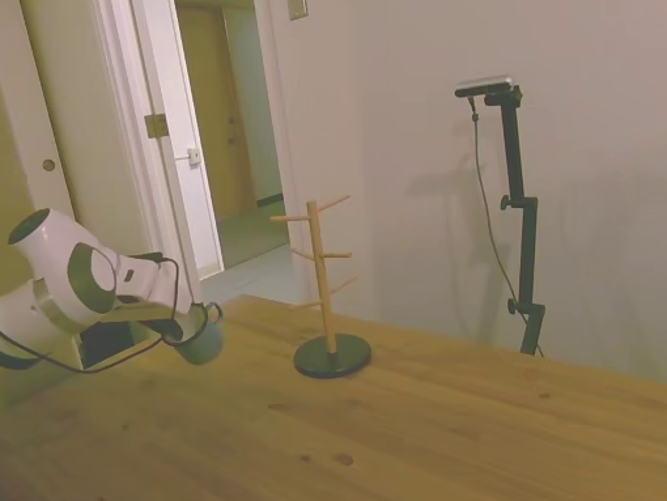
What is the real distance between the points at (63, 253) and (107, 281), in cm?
6.7
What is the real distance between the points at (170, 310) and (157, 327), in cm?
10.7
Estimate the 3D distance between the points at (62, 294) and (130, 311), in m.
0.21
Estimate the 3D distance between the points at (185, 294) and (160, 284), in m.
0.05
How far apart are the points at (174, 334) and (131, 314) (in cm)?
9.6
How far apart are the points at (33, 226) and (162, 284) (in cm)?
19.8
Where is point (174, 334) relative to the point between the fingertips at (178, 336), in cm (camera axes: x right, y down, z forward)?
0.1, -1.0, -2.8
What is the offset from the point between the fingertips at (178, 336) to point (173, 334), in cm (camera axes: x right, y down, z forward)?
0.0, -1.1, -3.2
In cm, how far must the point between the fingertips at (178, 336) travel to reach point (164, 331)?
4.4
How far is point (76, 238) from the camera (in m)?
0.71
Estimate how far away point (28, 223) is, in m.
0.69
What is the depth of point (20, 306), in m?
0.64
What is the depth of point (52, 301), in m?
0.64
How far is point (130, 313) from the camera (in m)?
0.84
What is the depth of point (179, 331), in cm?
92.9
